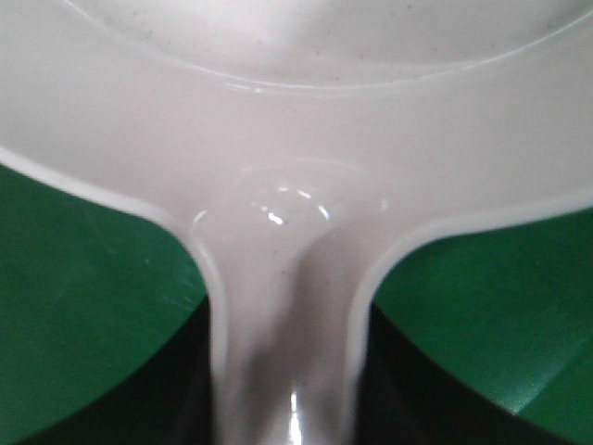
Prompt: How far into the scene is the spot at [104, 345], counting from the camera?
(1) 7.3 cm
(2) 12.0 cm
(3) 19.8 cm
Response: 3

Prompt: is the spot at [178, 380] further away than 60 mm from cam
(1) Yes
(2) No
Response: 1

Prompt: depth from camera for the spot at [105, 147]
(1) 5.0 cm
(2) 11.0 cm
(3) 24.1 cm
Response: 2

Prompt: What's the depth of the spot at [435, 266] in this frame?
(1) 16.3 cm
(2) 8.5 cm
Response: 1

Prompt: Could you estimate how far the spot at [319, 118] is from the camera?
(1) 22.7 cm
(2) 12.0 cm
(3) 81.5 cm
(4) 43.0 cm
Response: 2

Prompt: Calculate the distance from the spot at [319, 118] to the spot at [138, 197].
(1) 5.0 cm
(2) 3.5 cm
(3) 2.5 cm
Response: 1

